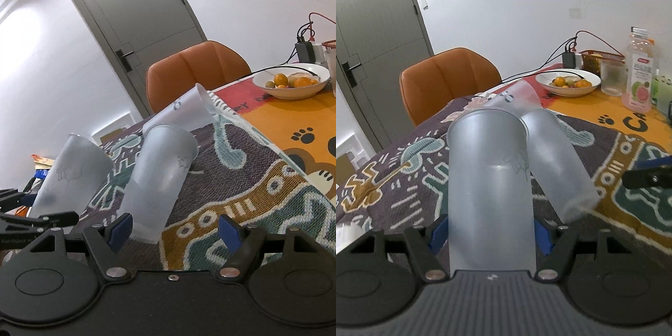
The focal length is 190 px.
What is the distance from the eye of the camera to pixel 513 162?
0.463 feet

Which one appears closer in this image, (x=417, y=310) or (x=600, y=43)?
(x=417, y=310)

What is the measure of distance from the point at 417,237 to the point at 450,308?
0.167ft

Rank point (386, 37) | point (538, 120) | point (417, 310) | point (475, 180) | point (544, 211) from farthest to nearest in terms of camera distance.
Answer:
1. point (386, 37)
2. point (538, 120)
3. point (544, 211)
4. point (475, 180)
5. point (417, 310)

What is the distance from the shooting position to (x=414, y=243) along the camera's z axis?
7.7cm

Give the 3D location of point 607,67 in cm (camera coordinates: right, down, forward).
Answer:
(29.7, -28.5, 43.4)

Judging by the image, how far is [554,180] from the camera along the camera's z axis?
0.711 feet

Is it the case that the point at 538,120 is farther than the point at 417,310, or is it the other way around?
the point at 538,120

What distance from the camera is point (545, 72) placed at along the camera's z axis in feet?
1.866

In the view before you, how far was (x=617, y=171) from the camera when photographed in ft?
0.853

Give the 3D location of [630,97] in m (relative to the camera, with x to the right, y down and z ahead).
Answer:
(0.323, -0.179, 0.385)

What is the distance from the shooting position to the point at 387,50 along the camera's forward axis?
1.129 m

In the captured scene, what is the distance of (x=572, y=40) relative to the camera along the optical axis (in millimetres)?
547

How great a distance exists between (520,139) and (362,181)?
0.397 m

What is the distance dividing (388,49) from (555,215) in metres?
1.679

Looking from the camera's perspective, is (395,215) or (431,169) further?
(431,169)

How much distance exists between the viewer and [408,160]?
1.216ft

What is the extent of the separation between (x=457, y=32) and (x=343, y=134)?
3.865ft

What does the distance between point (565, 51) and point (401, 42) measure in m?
1.382

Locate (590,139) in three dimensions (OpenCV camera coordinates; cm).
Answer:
(15.6, -5.1, 31.8)

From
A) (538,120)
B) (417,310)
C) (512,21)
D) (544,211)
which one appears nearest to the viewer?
(417,310)

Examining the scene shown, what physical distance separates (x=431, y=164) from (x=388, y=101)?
1.387m

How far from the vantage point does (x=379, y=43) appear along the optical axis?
1046mm
